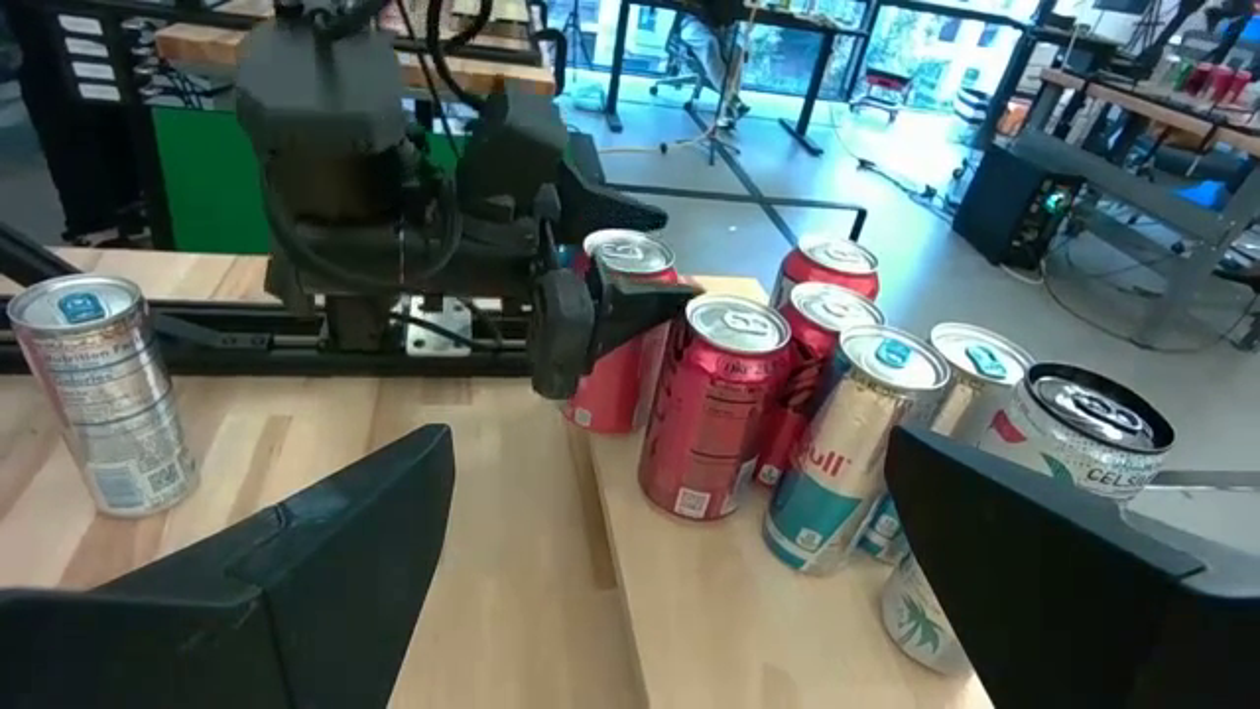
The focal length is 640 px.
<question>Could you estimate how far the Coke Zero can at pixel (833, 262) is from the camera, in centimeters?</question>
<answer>40.5 cm</answer>
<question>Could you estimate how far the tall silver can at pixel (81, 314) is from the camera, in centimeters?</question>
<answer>30.8 cm</answer>
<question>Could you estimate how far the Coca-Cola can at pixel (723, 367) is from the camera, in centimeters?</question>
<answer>30.9 cm</answer>
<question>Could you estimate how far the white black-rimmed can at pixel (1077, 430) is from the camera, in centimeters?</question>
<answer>23.4 cm</answer>
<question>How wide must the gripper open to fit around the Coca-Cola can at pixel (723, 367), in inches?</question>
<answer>2.2 in</answer>
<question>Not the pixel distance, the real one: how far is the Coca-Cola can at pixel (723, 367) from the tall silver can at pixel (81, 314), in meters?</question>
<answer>0.313 m</answer>
